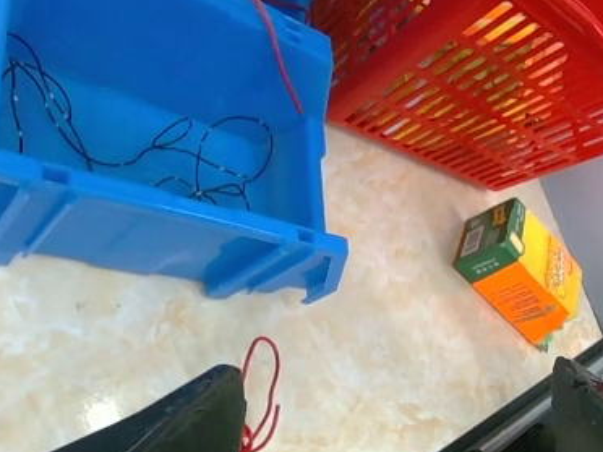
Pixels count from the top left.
**Would someone who claims the red basket at pixel (506, 72) lies left of the image centre be mistaken?**
yes

**Tapping the red basket at pixel (506, 72) on its right edge sends it which way, away from the centre or toward the centre of the image?**
toward the centre

**Turn this picture through a half turn: is the blue bin at pixel (114, 47) then on the right or left of it?**
right

